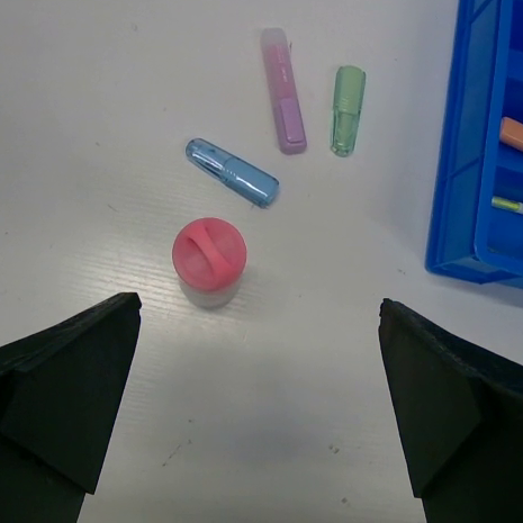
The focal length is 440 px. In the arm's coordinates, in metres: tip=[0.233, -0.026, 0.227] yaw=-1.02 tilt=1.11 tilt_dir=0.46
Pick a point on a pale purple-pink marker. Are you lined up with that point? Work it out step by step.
Pale purple-pink marker: pixel (276, 50)
Spot straight below the gripper: (221, 334)
Offset right in the image ≈ 0.040 m
Offset up in the image ≈ 0.255 m
Image right, in the arm's axes = (cos(yaw), sin(yaw)) = (cos(-1.02), sin(-1.02)) = (0.523, -0.852)
Image up, in the arm's axes = (-sin(yaw), cos(yaw)) = (0.852, 0.523)
Move = offset right × image right + offset up × image up = 0.040 × (0.523, -0.852) + 0.255 × (0.852, 0.523) = (0.238, 0.099) m
Goal = tip + move = (0.233, -0.026) + (0.238, 0.099) = (0.471, 0.073) m
Distance to move = √(0.238² + 0.099²) = 0.258 m
Lined up (within 0.02 m)? 0.258 ≥ 0.02, so no
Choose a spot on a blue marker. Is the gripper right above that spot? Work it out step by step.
Blue marker: pixel (233, 171)
Spot straight below the gripper: (221, 334)
Offset right in the image ≈ 0.004 m
Offset up in the image ≈ 0.133 m
Image right, in the arm's axes = (cos(yaw), sin(yaw)) = (cos(-1.02), sin(-1.02)) = (0.523, -0.852)
Image up, in the arm's axes = (-sin(yaw), cos(yaw)) = (0.852, 0.523)
Move = offset right × image right + offset up × image up = 0.004 × (0.523, -0.852) + 0.133 × (0.852, 0.523) = (0.115, 0.066) m
Goal = tip + move = (0.233, -0.026) + (0.115, 0.066) = (0.348, 0.040) m
Distance to move = √(0.115² + 0.066²) = 0.133 m
Lined up (within 0.02 m)? 0.133 ≥ 0.02, so no
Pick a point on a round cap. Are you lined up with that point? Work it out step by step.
Round cap: pixel (208, 250)
Spot straight below the gripper: (221, 334)
Offset right in the image ≈ -0.015 m
Offset up in the image ≈ 0.039 m
Image right, in the arm's axes = (cos(yaw), sin(yaw)) = (cos(-1.02), sin(-1.02)) = (0.523, -0.852)
Image up, in the arm's axes = (-sin(yaw), cos(yaw)) = (0.852, 0.523)
Move = offset right × image right + offset up × image up = -0.015 × (0.523, -0.852) + 0.039 × (0.852, 0.523) = (0.025, 0.033) m
Goal = tip + move = (0.233, -0.026) + (0.025, 0.033) = (0.258, 0.007) m
Distance to move = √(0.025² + 0.033²) = 0.041 m
Lined up (within 0.02 m)? 0.041 ≥ 0.02, so no
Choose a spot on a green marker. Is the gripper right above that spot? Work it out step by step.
Green marker: pixel (350, 78)
Spot straight below the gripper: (221, 334)
Offset right in the image ≈ 0.108 m
Offset up in the image ≈ 0.232 m
Image right, in the arm's axes = (cos(yaw), sin(yaw)) = (cos(-1.02), sin(-1.02)) = (0.523, -0.852)
Image up, in the arm's axes = (-sin(yaw), cos(yaw)) = (0.852, 0.523)
Move = offset right × image right + offset up × image up = 0.108 × (0.523, -0.852) + 0.232 × (0.852, 0.523) = (0.254, 0.029) m
Goal = tip + move = (0.233, -0.026) + (0.254, 0.029) = (0.487, 0.003) m
Distance to move = √(0.254² + 0.029²) = 0.256 m
Lined up (within 0.02 m)? 0.256 ≥ 0.02, so no
